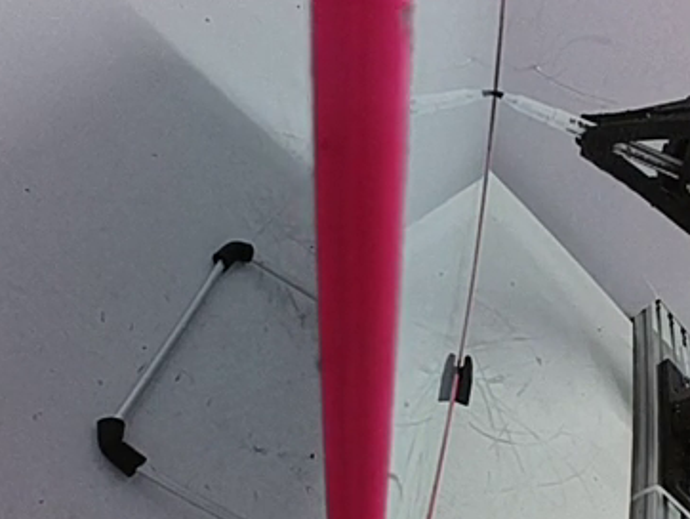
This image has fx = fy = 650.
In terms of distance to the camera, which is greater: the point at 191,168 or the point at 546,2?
the point at 546,2
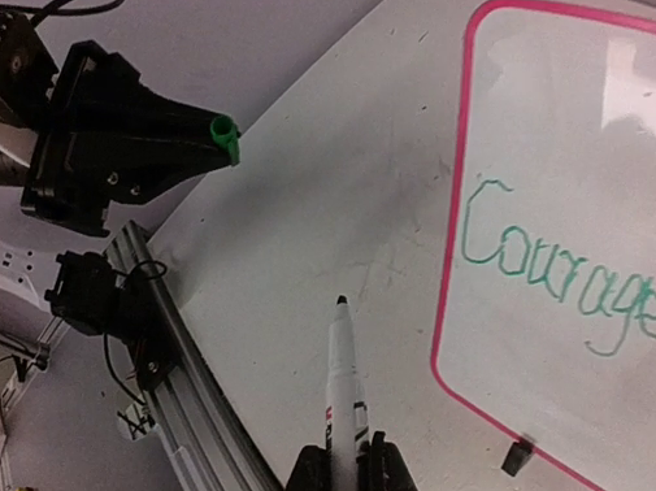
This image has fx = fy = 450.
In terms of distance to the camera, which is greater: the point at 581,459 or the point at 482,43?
the point at 581,459
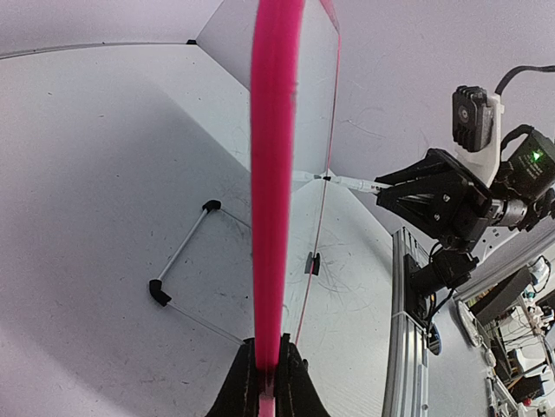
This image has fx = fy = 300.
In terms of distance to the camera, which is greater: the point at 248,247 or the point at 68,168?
the point at 248,247
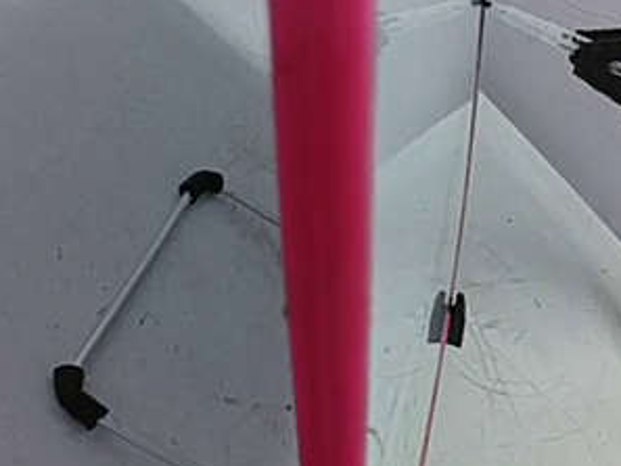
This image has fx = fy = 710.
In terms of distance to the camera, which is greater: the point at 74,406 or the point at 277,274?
the point at 277,274
